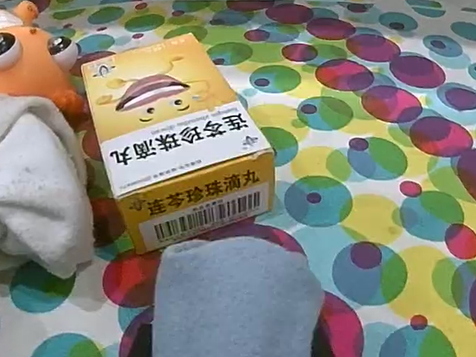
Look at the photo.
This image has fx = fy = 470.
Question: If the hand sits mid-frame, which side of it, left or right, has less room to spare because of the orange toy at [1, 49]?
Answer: left

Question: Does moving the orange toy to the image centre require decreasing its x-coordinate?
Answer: no

